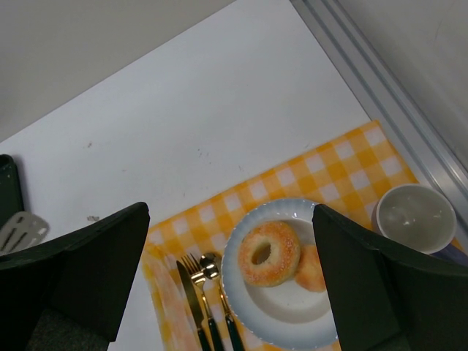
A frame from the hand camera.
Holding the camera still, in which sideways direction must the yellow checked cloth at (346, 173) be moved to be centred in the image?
Left.
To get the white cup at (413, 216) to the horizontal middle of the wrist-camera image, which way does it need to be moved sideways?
Left.
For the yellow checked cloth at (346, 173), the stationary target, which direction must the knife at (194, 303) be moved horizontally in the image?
Right.
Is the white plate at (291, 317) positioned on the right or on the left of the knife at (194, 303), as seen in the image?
Right.
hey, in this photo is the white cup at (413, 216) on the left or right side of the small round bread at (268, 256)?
Right.
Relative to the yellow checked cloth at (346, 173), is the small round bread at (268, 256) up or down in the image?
Down.
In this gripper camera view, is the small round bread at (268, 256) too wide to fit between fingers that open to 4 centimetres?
Yes.
